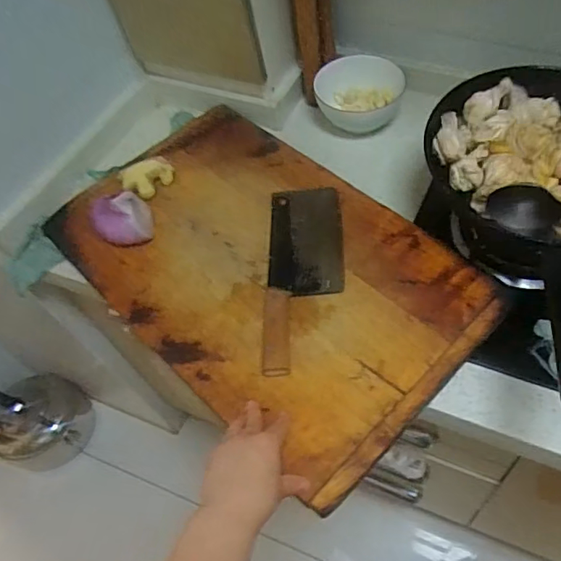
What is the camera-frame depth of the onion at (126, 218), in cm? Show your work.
Opposite edges: (90, 217), (152, 217)
Actual size across the line of sight ≈ 8.7 cm
Size in pixels = 152 - 90 = 62 px
Focal length ≈ 520 px
Depth = focal length × actual size / size in pixels = 520 × 8.7 / 62 = 73.0 cm
